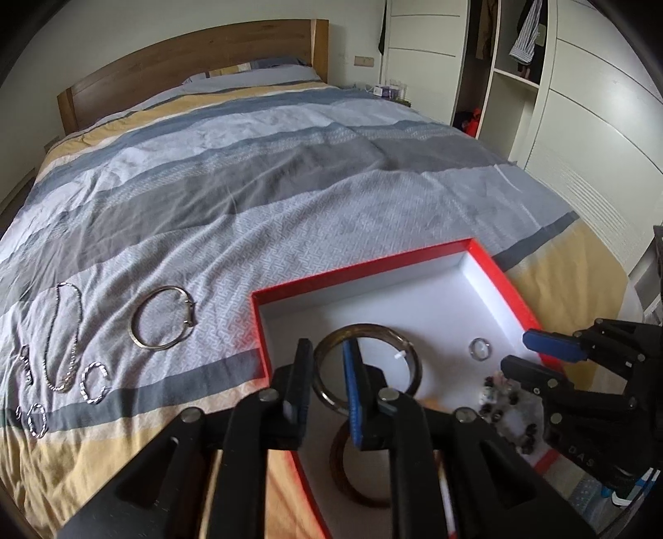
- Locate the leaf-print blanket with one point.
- not in view
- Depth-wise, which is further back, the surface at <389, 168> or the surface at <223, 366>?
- the surface at <389, 168>
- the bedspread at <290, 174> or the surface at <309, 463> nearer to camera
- the surface at <309, 463>
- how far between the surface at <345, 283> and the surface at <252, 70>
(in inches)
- 58.0 in
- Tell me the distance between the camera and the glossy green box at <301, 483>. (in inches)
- can't see any glossy green box
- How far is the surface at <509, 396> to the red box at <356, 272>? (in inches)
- 6.5 in
